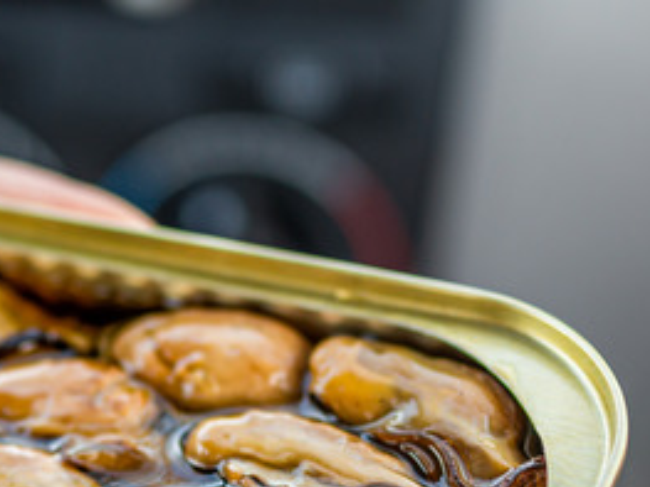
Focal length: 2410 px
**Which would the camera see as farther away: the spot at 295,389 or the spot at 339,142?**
The spot at 339,142.

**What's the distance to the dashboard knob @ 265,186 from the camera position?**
43.7 cm.

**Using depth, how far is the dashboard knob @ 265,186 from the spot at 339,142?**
1.6 cm.

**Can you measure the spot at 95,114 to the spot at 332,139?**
4.4 cm.

